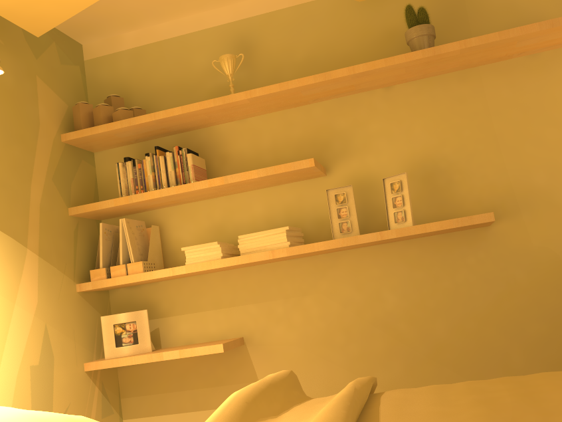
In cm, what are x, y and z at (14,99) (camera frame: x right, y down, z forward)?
(-127, -53, 287)

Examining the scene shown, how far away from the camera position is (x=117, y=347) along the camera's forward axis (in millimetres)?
3041

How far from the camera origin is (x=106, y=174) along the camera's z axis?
3.43 metres

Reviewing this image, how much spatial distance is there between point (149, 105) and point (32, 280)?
1.19 m

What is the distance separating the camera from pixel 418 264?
115 inches

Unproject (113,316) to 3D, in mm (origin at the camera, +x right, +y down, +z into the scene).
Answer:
(-861, 543, 3064)

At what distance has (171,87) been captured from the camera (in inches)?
133

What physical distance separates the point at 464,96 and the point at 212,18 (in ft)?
4.80

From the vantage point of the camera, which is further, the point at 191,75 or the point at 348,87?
the point at 191,75

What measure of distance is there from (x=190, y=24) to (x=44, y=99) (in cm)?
90

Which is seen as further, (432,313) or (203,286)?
(203,286)

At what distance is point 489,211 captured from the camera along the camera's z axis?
2843 mm

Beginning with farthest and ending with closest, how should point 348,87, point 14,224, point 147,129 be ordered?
point 147,129, point 348,87, point 14,224

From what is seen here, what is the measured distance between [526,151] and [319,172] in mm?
1013

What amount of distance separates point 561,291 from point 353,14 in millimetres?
1747

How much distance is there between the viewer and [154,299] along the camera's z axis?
3271 millimetres

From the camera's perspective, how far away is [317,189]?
3.09 meters

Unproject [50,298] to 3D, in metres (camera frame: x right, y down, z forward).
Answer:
(-1.10, 0.42, 2.86)

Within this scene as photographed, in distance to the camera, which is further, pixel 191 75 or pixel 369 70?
pixel 191 75

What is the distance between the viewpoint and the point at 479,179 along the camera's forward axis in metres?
2.87

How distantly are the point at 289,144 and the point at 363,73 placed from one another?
580 mm

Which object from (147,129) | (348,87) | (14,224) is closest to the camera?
(14,224)

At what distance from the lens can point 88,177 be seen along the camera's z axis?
336 cm
